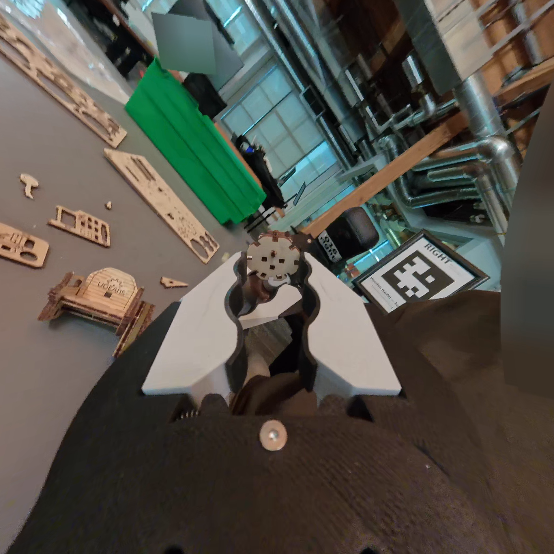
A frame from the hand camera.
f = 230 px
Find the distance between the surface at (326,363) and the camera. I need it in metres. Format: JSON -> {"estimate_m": 0.070}
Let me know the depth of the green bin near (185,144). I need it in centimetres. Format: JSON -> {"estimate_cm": 42.9}
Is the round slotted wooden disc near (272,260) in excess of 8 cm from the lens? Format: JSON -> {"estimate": true}
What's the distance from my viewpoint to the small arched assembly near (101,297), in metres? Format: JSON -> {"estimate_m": 0.138}
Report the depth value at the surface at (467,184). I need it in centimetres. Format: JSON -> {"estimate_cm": 284.0}
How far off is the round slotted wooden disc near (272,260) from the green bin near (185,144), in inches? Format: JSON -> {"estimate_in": 15.9}
